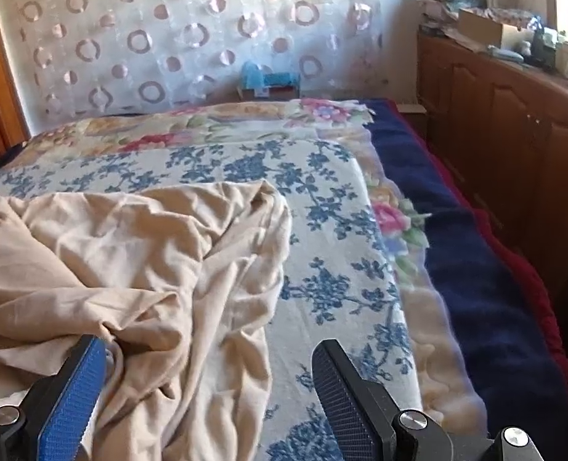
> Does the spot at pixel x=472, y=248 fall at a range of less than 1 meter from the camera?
Yes.
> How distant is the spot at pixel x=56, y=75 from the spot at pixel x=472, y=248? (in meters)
2.339 meters.
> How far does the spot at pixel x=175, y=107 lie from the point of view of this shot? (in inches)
82.9 inches.
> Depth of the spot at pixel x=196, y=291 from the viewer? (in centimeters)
24.5 centimeters.
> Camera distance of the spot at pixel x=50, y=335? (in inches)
6.6 inches.
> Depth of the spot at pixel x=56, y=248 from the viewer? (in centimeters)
26.1 centimeters.
